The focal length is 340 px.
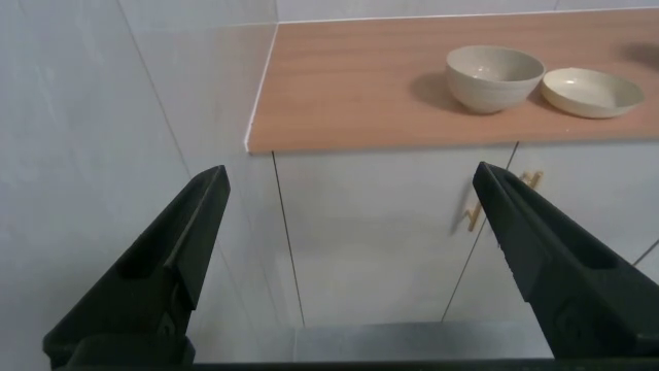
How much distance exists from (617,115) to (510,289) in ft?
1.706

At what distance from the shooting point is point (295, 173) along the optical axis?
1.735ft

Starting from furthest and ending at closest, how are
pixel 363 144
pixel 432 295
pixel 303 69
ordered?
pixel 432 295 > pixel 303 69 > pixel 363 144

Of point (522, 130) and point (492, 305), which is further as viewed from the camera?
point (492, 305)

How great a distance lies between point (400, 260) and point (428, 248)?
0.224 feet

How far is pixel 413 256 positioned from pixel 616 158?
15.50 inches

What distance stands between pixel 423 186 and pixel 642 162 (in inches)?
14.39

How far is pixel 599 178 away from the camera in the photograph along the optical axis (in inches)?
22.62

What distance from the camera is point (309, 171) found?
1.727 ft

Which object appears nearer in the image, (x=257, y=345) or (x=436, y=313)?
(x=257, y=345)

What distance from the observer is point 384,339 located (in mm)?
1019

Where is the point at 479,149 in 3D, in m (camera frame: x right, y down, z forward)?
(0.230, -0.060, 0.509)

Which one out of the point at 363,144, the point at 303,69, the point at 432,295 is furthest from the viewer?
the point at 432,295

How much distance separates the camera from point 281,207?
22.96 inches

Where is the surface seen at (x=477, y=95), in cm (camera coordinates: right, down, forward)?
(22.3, -14.0, 49.9)

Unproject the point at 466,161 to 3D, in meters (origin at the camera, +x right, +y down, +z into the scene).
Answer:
(0.218, -0.044, 0.526)

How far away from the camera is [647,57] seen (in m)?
0.722

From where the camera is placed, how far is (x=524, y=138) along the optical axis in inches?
18.96

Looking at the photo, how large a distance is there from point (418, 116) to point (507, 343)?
874mm

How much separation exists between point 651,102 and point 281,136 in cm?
61.7

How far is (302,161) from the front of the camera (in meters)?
0.510

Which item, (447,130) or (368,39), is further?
(368,39)

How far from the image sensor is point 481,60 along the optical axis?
57.9cm
